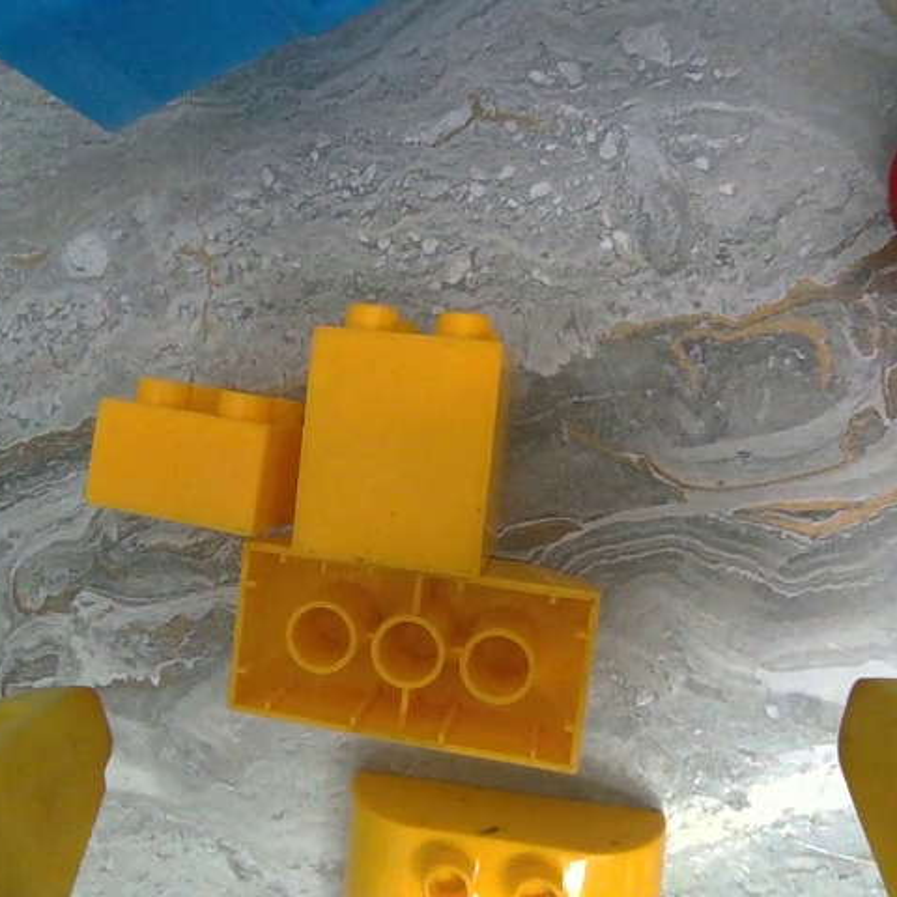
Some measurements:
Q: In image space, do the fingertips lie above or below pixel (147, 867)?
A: above
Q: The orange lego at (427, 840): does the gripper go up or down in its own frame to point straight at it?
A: down
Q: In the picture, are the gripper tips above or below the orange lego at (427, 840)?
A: above
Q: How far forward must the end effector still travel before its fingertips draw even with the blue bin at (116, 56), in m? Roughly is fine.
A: approximately 0.06 meters
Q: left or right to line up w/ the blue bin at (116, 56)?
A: left
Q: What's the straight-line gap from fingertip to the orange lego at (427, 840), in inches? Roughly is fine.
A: approximately 2 inches
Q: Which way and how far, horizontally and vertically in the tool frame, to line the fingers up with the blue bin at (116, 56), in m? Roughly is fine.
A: left by 0.06 meters / up by 0.08 meters
